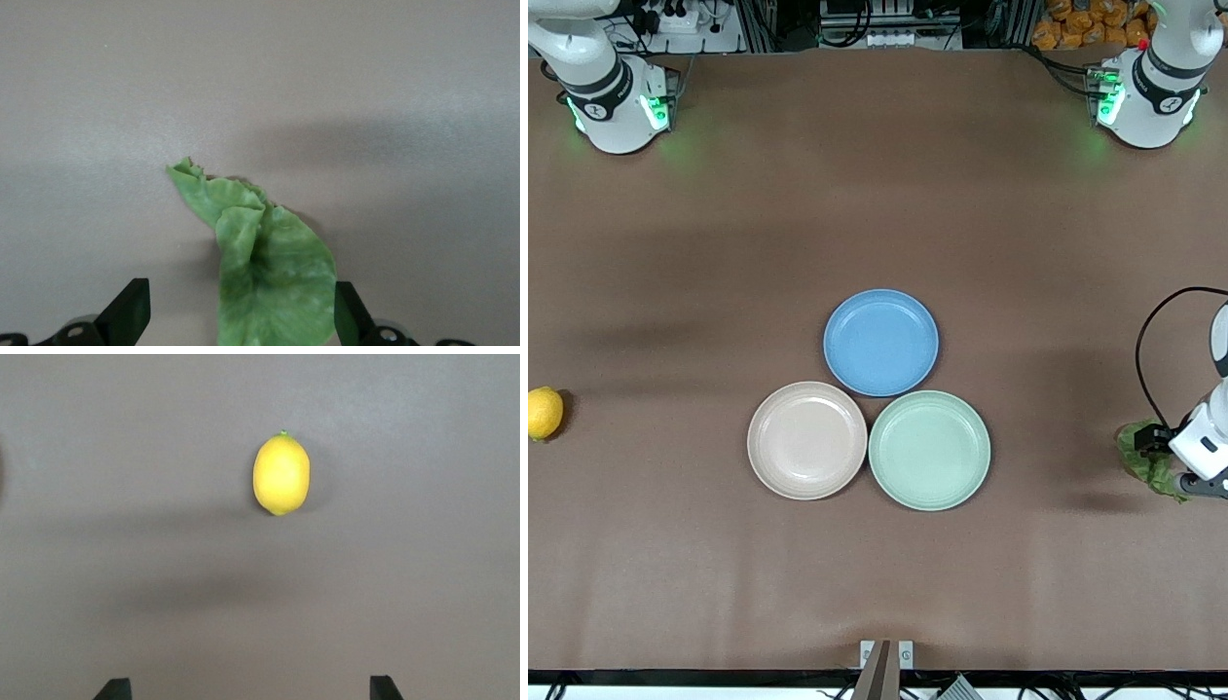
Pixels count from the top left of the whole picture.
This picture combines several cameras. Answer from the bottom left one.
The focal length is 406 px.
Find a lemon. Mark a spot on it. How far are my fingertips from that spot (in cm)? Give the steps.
Where the fingertips would meet: pixel (251, 682), depth ≈ 16.4 cm
Lemon: pixel (283, 474), depth ≈ 42.7 cm
Forward = object depth − fingertip depth = 42.7 − 16.4 = 26.3 cm
Right of the fingertips ≈ 1.5 cm
Down from the fingertips ≈ -12.4 cm
Total distance = √(forward² + right² + down²) = √(26.3² + 1.5² + (-12.4)²) = 29.1 cm
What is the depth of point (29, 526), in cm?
50.3
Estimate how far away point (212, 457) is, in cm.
48.1
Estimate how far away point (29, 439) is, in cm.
48.1
